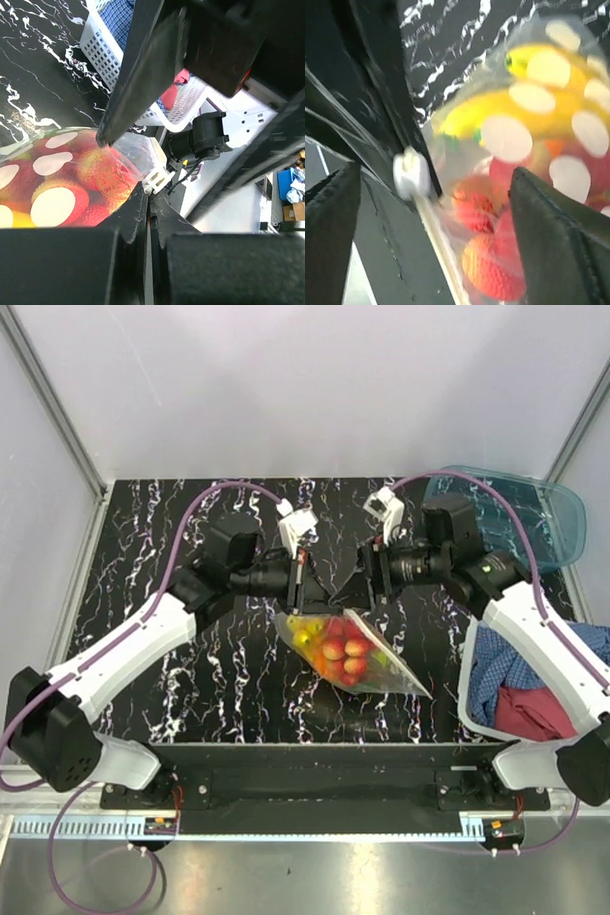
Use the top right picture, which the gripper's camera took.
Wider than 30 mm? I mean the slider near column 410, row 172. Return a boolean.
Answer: false
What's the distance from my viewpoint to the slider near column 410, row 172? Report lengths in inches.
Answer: It's 5.7 in away.
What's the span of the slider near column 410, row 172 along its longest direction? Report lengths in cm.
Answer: Somewhere around 2.0 cm.
